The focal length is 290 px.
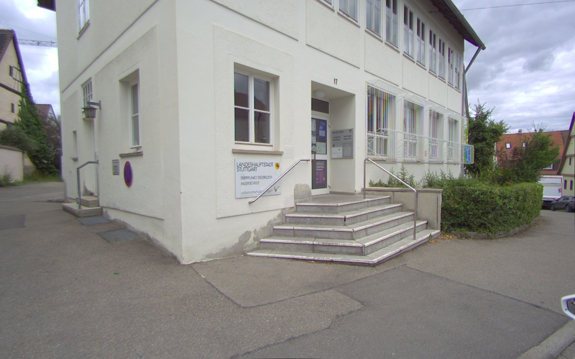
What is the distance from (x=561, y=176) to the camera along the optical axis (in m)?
37.2

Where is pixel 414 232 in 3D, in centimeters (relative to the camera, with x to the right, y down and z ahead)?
(283, 110, 669)

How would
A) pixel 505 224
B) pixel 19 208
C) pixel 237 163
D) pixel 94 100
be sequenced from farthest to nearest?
pixel 19 208, pixel 505 224, pixel 94 100, pixel 237 163

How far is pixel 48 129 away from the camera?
3306 centimetres

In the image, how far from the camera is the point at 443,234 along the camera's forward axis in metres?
7.03

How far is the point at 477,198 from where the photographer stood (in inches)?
285

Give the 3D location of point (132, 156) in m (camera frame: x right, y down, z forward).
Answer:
(-2.88, -0.44, 5.42)

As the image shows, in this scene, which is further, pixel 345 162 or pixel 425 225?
pixel 345 162

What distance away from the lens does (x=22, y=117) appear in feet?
92.6

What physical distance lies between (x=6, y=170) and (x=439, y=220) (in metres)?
28.7

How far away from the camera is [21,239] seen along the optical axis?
508cm

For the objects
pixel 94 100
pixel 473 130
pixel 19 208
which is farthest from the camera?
pixel 473 130

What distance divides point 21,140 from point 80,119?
24133 millimetres

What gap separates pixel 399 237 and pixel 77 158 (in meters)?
8.80

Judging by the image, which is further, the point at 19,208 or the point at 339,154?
the point at 19,208

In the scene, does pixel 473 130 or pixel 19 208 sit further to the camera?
pixel 473 130

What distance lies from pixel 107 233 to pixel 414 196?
6.81 meters

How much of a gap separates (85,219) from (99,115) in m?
2.25

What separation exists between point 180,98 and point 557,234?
10.5m

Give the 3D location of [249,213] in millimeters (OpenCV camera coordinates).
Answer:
(-717, 555, 5302)

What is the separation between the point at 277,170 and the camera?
5745 millimetres

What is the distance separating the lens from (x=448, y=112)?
41.3ft

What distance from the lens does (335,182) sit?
27.0ft
